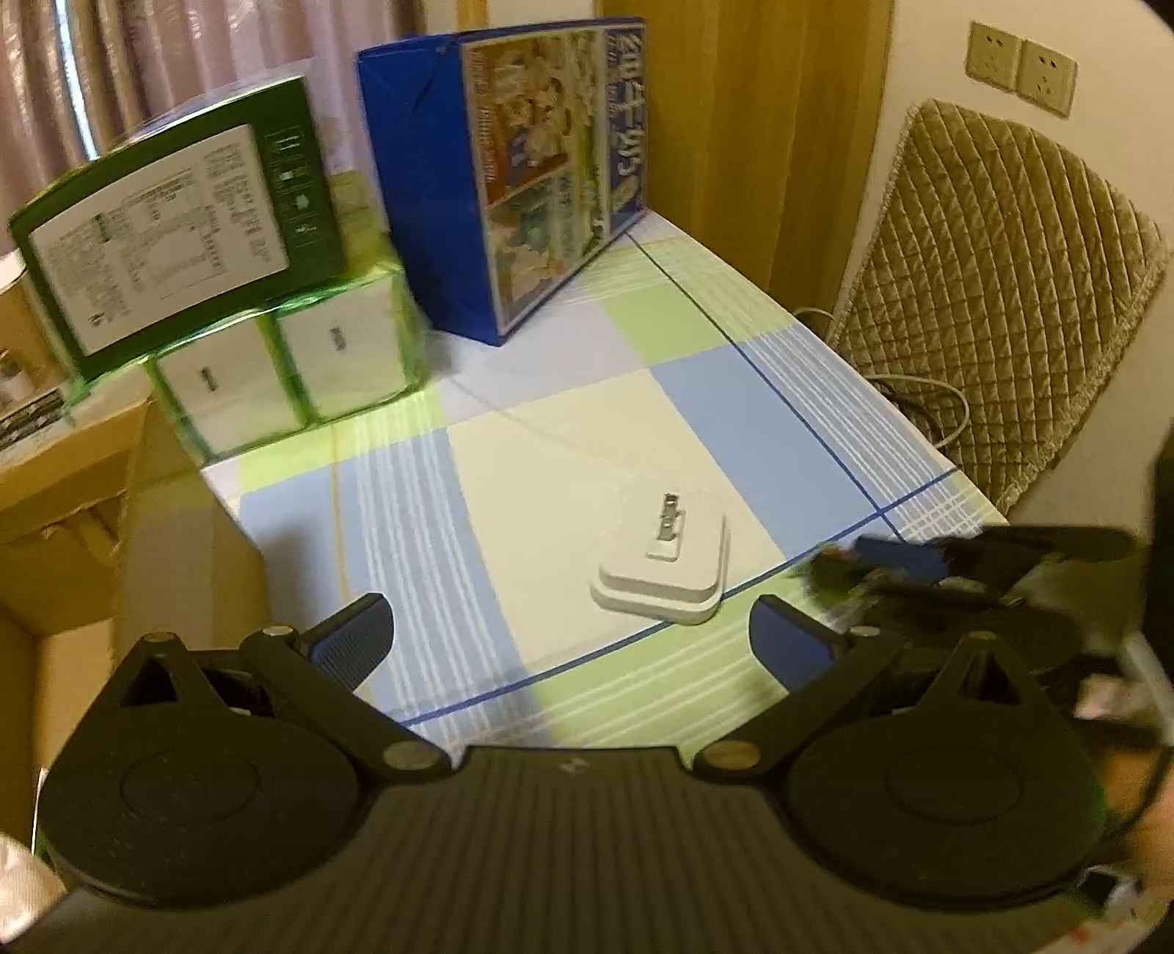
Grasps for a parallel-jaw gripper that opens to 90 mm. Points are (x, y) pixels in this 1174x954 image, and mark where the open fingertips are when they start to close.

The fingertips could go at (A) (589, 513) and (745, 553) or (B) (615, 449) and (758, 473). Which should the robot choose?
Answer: A

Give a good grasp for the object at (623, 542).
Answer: [[591, 529], [740, 561]]

